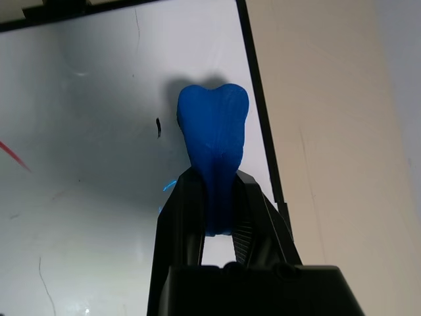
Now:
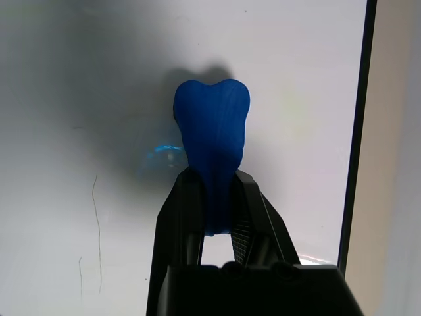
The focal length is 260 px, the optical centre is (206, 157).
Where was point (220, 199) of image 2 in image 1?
moved
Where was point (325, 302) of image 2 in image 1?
on the gripper
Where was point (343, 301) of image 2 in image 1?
on the gripper
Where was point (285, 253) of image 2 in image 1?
on the gripper
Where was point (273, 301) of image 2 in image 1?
on the gripper
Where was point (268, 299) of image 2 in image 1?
on the gripper
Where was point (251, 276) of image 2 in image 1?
on the gripper
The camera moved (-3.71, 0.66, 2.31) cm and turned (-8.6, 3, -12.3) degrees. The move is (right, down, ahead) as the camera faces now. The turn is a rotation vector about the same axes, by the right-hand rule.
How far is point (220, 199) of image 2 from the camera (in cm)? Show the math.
In image 1: it moved, so can't triangulate
Depth by eye ~ 11.7 cm
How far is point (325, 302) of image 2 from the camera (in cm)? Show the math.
In image 1: it moves with the camera, so can't triangulate
Depth by eye ~ 5.5 cm
